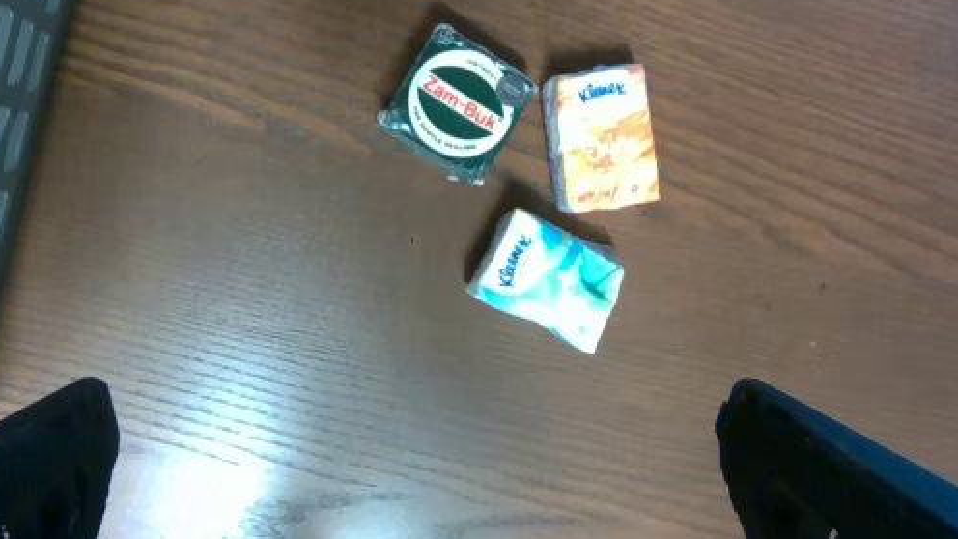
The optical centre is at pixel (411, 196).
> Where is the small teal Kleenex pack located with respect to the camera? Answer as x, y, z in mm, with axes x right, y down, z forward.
(69, 42, 322)
